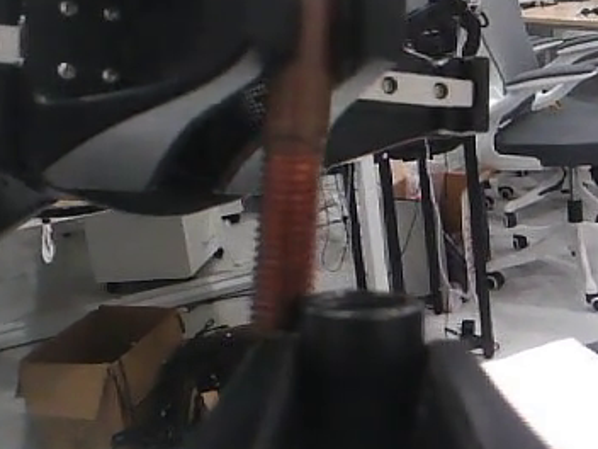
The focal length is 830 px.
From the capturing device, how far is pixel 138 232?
3.155 metres

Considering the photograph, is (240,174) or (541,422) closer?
(240,174)

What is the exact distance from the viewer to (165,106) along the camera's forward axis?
143 millimetres

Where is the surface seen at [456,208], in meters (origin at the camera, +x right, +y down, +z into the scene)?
(0.505, -0.051, 2.649)

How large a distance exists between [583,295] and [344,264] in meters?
0.884

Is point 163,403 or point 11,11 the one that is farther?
point 163,403

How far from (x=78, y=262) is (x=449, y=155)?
5.480ft

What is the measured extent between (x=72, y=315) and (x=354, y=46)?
302.4cm

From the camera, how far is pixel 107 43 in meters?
0.165

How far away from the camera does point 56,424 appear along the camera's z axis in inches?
83.55

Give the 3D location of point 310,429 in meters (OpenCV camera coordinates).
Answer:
(0.002, 0.027, 0.111)

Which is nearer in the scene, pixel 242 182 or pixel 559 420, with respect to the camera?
pixel 242 182

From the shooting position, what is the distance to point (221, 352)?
7.123ft

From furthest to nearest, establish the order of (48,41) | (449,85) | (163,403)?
(163,403) → (449,85) → (48,41)

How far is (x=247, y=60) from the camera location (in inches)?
4.82

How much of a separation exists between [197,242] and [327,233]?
20.45 inches

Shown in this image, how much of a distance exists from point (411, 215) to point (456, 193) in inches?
8.28

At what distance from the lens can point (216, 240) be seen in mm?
3473

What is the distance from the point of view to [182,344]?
2.281 metres

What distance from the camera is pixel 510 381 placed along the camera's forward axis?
0.779 metres

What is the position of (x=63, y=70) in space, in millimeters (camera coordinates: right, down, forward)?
(-46, -30, 165)

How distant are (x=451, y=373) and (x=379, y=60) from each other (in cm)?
4.6

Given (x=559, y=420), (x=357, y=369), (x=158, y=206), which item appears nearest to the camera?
(x=357, y=369)
